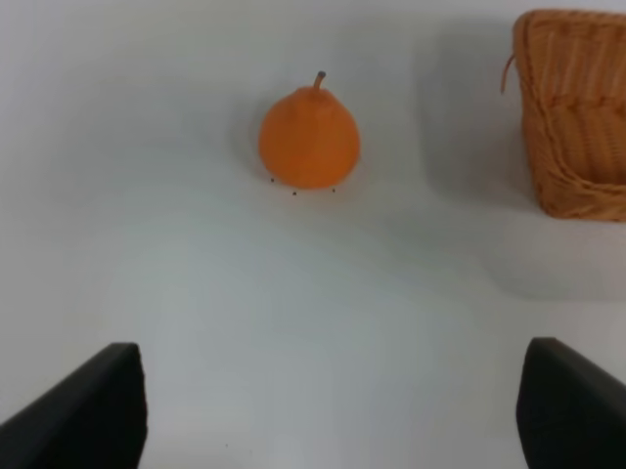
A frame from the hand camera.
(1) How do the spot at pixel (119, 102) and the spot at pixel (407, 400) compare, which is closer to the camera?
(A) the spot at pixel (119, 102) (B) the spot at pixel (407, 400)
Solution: (B)
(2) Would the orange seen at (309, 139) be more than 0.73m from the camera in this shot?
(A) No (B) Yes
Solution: (A)
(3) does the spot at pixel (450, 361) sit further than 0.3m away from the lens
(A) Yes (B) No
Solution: (A)
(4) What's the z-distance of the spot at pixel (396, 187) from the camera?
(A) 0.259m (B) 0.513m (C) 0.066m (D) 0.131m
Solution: (B)
